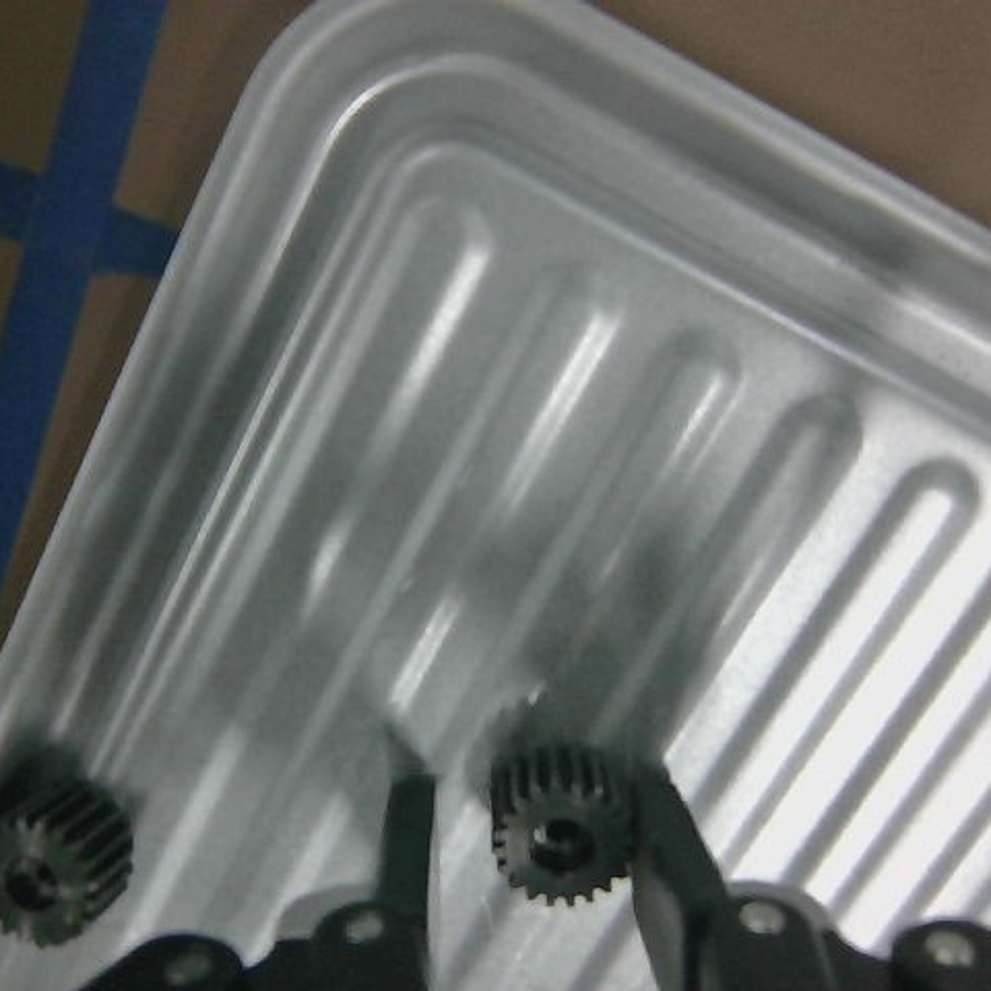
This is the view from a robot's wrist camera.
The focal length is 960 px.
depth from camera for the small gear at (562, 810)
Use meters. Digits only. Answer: 0.140
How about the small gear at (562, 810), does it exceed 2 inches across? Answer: No.
